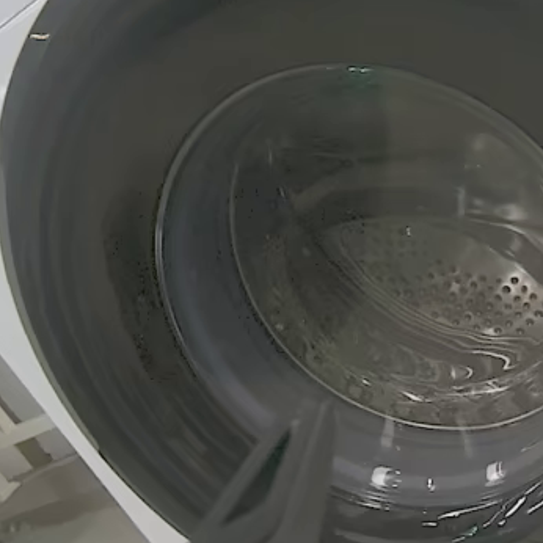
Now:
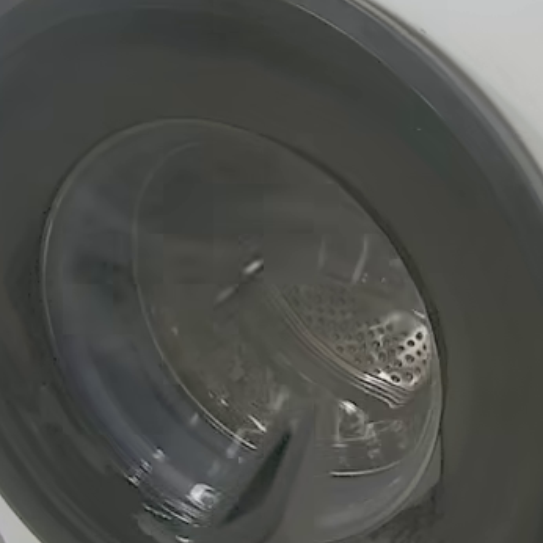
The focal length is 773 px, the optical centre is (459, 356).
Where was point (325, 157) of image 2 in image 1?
[449, 67]
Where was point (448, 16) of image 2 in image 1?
out of view
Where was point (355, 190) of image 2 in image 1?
[488, 94]
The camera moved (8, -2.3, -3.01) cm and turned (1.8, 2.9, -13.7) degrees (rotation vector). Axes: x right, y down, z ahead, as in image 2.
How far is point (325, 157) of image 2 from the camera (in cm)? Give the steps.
Match in image 1: (449, 67)
Lens distortion: small
Corrected for the turn = (449, 67) rotated by (-1.8, -2.9, 13.7) degrees = (476, 95)
Shift in x = 476 - 325 = 151 px
Pixels from centre = 476 - 459 = 17 px
Depth = (focal length * move right - pixels from centre * move ahead) / shift = (773 * 8 - 17 * (-3.01)) / 151 = (6184 - (-51.17)) / 151 = 6235.17 / 151 = 41.3 cm
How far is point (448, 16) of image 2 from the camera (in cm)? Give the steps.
Match in image 1: out of view, so can't triangulate
Depth ~ 38.1 cm
